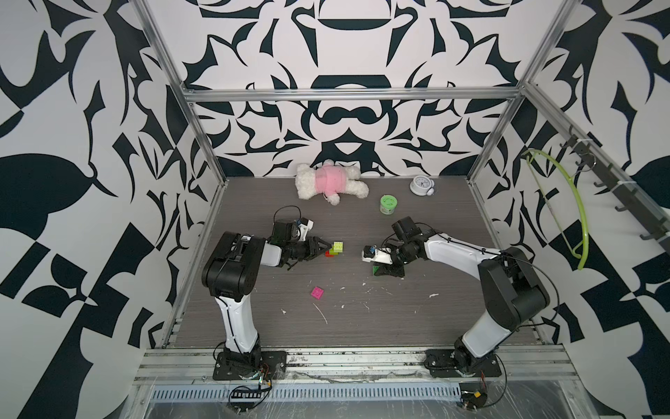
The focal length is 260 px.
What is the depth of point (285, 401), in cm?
70.1
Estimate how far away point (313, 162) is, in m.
1.212
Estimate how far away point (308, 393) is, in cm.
71.7
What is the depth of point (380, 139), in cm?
112.6
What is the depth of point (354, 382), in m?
0.728
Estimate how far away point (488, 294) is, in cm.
49.9
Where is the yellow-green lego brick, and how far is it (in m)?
(337, 247), 0.938 m
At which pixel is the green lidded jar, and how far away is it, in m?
(388, 202), 1.085 m
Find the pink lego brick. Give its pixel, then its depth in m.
(317, 292), 0.871 m
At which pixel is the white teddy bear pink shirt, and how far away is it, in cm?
(330, 181), 109.9 cm
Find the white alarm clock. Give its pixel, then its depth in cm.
(422, 185), 116.0 cm
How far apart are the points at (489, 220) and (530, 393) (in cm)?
63.3
